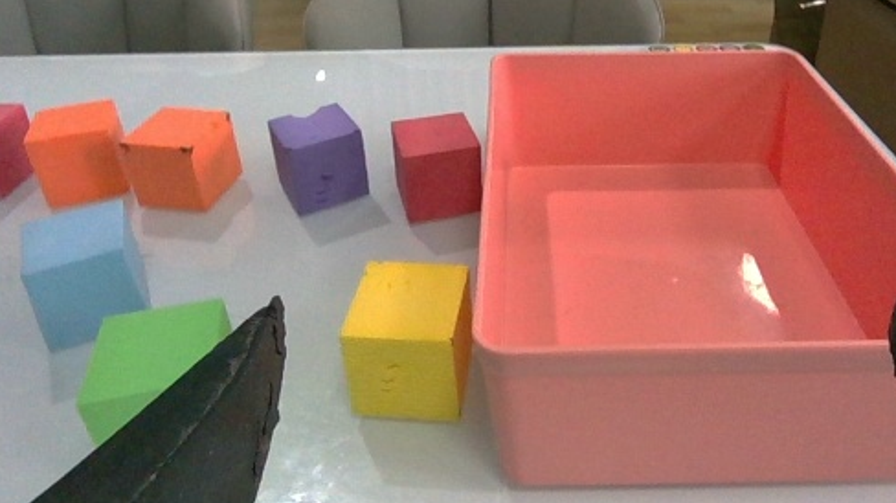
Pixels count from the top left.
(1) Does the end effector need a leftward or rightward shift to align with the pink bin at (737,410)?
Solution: Right
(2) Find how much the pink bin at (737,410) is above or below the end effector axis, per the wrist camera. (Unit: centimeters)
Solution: Down: 19.4 cm
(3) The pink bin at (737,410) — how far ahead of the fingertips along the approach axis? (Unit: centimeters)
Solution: Approximately 14.9 cm
